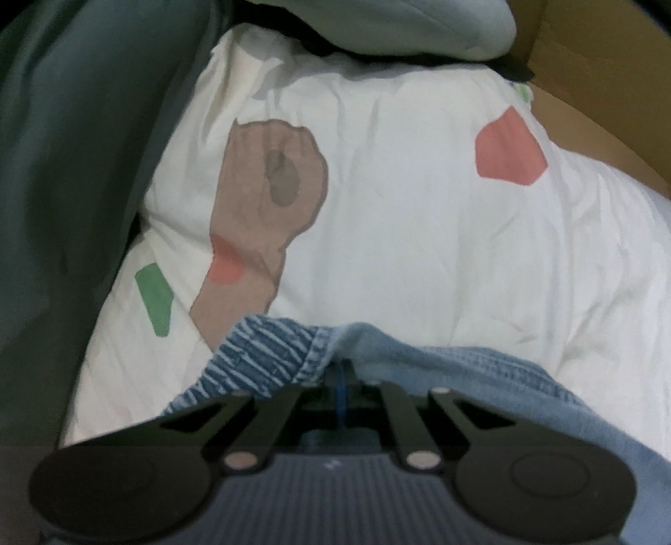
Depth to the point at column 362, row 98, please. (in centimetres) Answer: 18.2 cm
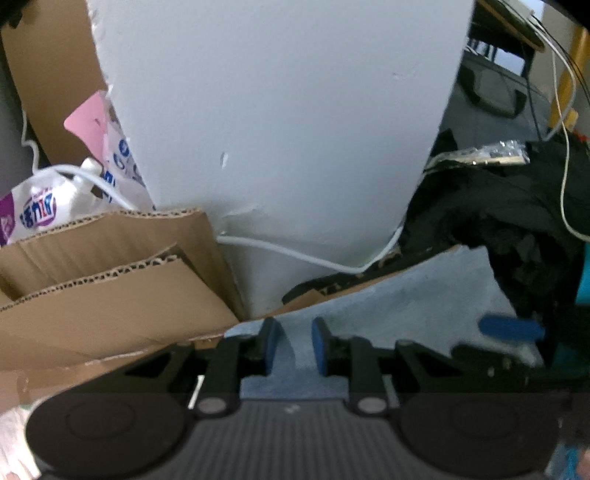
Depth to the point at column 114, row 304, please. (in centimetres) Answer: 15.9 cm
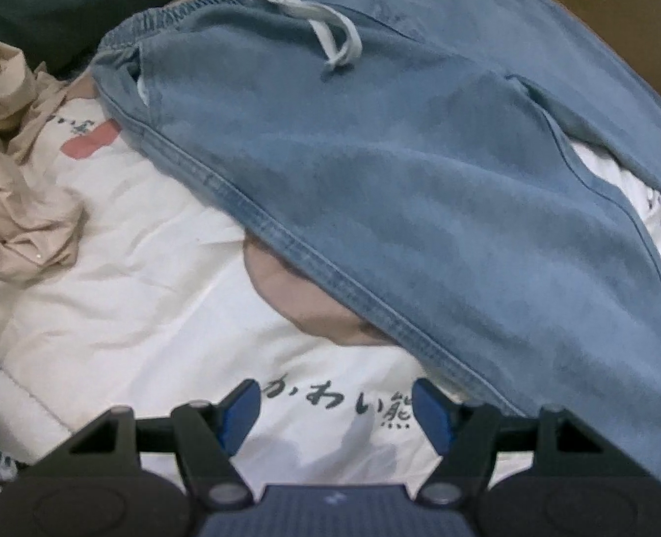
Depth to the point at column 446, row 366, please. (in centimetres) Answer: 19.8 cm
